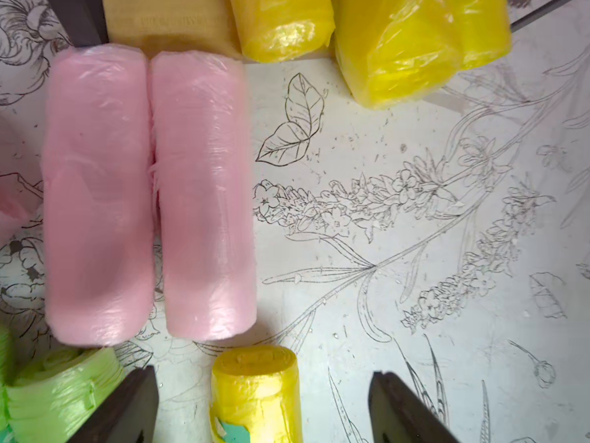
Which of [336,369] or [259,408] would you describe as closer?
[259,408]

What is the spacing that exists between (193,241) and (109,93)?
81 mm

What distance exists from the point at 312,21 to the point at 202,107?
7.6cm

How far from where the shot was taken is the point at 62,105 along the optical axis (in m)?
0.148

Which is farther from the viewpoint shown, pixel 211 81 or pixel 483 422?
pixel 483 422

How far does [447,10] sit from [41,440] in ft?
0.956

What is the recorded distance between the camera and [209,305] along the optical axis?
0.173 metres

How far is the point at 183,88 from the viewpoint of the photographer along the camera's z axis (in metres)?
0.162

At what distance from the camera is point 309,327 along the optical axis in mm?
235

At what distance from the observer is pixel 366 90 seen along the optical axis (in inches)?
8.10

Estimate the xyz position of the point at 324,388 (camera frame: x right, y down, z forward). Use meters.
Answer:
(0.019, 0.106, 0.239)

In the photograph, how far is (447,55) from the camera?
0.197 meters

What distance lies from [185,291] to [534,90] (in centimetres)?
32.0

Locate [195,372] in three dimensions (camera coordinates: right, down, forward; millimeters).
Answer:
(-64, 89, 212)

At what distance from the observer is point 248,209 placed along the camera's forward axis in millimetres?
187

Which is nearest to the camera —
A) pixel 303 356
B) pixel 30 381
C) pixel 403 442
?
pixel 403 442

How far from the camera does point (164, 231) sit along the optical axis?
6.97 inches

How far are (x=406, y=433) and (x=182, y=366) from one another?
0.165 meters

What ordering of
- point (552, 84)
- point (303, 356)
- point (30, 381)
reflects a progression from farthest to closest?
point (552, 84)
point (303, 356)
point (30, 381)

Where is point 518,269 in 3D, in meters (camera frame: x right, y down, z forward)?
(0.180, 0.035, 0.292)

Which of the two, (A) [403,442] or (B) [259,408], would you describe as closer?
(A) [403,442]

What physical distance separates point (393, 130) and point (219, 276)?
0.166m

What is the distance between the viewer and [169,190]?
0.171 metres
